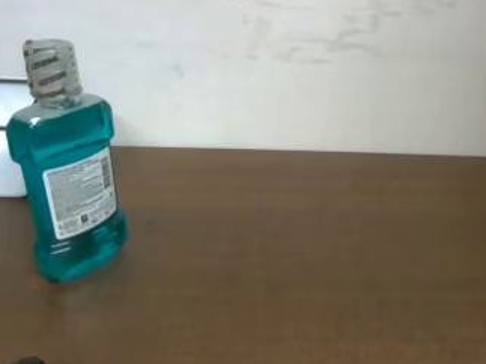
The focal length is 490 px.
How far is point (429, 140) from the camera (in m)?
0.634
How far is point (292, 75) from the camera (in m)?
0.587
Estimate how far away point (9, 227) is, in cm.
44.6
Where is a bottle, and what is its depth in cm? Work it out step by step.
Pixel: (60, 130)
Opposite edges: (48, 41), (79, 275)
Size in the image = √((79 - 48)² + (275 - 41)²) = 236 px
Real size ≈ 17.5 cm
Depth = focal length × real size / size in the image = 490 × 17.5 / 236 = 36.3 cm
